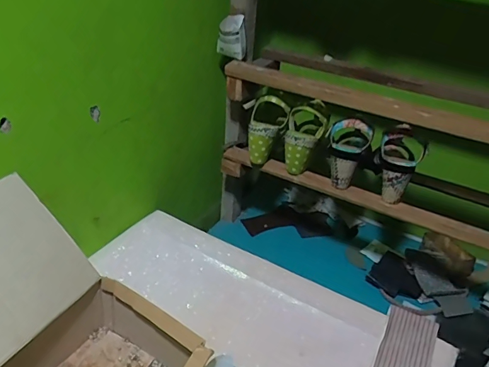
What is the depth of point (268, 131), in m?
0.847
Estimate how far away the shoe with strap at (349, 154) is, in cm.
82.2
